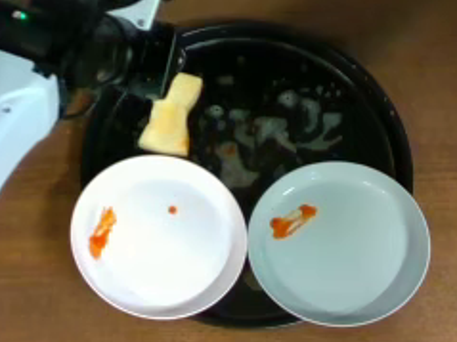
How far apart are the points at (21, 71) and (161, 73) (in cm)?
20.2
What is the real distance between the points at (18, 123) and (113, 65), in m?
0.173
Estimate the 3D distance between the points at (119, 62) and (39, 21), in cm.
13.2
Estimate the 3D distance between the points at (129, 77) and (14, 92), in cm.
21.2
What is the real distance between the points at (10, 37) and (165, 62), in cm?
19.1
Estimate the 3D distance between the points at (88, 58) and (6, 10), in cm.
6.3
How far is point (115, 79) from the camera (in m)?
0.728
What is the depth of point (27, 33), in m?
0.575
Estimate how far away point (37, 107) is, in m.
0.556
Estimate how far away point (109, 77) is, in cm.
71.3
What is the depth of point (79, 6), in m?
0.628
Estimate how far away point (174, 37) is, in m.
0.735
